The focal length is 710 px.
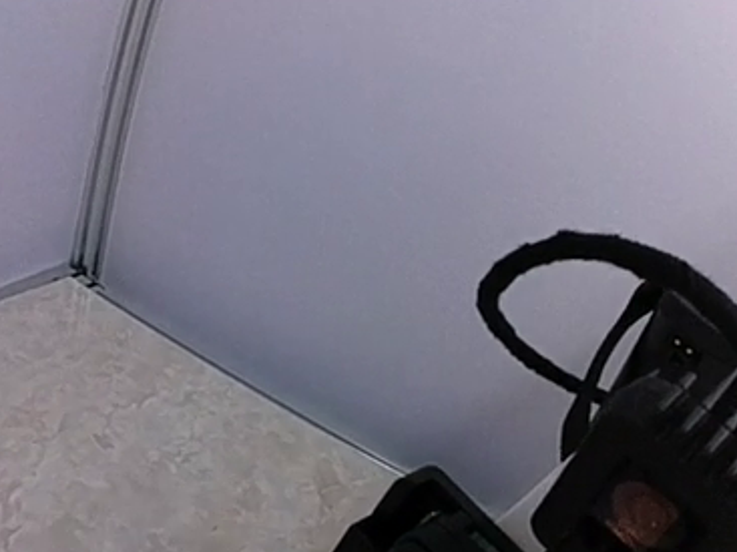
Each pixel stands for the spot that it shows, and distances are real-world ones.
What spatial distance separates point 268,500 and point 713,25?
0.556 m

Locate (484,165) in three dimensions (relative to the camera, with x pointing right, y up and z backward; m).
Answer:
(0.106, 0.102, -0.645)

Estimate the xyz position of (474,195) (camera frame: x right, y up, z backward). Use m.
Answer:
(0.099, 0.075, -0.656)

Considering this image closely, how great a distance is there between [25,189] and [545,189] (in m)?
0.558

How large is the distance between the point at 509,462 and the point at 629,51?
1.381ft

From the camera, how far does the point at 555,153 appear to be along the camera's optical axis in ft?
2.012

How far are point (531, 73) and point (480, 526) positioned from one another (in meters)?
0.517

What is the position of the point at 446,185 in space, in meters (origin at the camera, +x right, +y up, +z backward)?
(0.073, 0.086, -0.665)

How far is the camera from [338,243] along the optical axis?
73.0cm

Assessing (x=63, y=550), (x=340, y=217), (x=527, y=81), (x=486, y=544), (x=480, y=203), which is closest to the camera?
(x=486, y=544)

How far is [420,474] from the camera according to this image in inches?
6.93

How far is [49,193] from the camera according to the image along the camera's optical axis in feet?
2.554

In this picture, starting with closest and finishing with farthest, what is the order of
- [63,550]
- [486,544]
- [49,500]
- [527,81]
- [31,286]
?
[486,544], [63,550], [49,500], [527,81], [31,286]

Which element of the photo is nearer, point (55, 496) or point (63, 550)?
point (63, 550)

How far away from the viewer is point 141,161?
81.9 centimetres

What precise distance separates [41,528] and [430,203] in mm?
448

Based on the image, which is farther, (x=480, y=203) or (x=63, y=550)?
(x=480, y=203)

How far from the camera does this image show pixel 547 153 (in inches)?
24.31

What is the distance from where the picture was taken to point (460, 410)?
71.4 centimetres

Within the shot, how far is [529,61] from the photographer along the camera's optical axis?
0.605 metres

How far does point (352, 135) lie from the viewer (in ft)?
2.279

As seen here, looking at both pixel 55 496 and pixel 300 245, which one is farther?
pixel 300 245

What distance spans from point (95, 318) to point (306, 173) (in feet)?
0.922
